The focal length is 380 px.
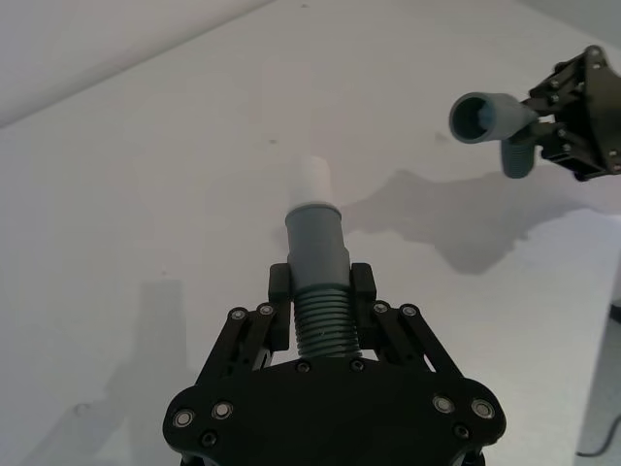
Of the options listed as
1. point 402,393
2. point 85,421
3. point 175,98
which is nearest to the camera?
point 402,393

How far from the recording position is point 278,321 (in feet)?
0.489

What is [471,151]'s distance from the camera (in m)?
0.423

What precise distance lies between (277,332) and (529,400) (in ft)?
0.793

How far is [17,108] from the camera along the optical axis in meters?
0.356

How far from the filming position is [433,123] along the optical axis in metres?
0.443

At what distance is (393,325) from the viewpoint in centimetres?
14.0

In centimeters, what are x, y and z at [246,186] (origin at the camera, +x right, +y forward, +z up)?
(-5.6, 34.0, 4.3)

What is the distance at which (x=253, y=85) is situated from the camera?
1.408 feet

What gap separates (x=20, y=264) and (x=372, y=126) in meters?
0.341

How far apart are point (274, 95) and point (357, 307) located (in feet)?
1.104

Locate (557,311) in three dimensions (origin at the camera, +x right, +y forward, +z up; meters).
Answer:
(0.215, 0.328, -0.066)

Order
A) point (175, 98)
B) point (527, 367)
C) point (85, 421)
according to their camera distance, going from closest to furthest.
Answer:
point (85, 421), point (527, 367), point (175, 98)

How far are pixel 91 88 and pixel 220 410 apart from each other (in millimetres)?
378

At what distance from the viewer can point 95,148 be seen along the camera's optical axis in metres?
0.321

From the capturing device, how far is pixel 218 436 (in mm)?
93

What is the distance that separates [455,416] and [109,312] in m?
0.227

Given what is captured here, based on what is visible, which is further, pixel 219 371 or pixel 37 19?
pixel 37 19

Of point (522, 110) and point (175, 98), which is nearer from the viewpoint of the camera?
point (522, 110)

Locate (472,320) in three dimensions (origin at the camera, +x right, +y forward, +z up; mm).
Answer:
(135, 316, -72)

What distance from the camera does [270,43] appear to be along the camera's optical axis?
0.492 metres

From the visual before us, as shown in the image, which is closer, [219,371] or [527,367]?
[219,371]

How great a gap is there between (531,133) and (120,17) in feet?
1.396
